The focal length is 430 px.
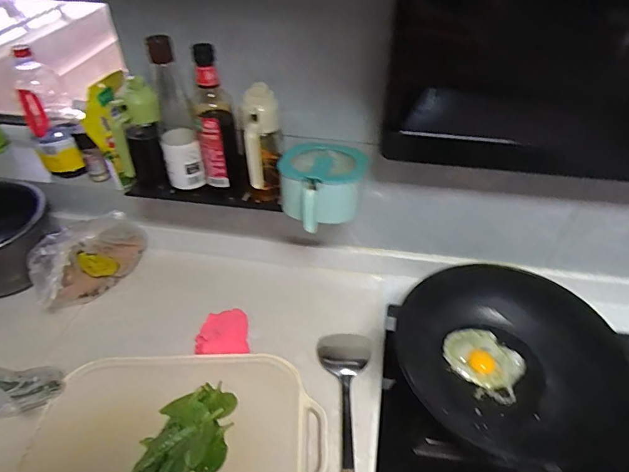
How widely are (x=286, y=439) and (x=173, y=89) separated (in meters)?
0.575

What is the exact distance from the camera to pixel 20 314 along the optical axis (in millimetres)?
876

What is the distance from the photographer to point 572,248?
0.818 meters

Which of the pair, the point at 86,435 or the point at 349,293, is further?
the point at 349,293

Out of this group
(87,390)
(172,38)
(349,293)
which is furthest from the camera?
(349,293)

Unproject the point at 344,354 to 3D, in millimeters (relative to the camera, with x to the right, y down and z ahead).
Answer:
(55, 213, 782)

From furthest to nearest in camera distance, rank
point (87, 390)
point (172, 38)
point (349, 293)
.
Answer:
point (349, 293), point (87, 390), point (172, 38)

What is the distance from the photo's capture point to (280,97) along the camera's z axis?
70.6 centimetres

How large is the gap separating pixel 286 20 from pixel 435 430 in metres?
0.666

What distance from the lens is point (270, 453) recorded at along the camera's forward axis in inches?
26.04

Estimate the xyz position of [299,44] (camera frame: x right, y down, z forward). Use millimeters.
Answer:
(-22, -288, 656)

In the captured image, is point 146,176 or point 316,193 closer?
point 316,193

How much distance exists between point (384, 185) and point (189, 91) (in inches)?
14.31

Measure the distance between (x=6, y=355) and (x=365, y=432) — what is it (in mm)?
687

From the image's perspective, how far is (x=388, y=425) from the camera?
693 millimetres

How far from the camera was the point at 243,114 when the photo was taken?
67.6 centimetres

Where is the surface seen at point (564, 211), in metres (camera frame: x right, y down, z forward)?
(0.454, -0.044, 0.765)

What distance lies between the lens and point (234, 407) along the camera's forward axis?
2.293 ft

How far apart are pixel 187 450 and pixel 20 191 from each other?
2.140 ft

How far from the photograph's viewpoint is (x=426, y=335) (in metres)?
0.707

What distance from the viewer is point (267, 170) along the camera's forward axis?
75.1 centimetres

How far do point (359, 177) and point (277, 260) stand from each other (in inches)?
12.54

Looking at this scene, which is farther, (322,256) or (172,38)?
(322,256)
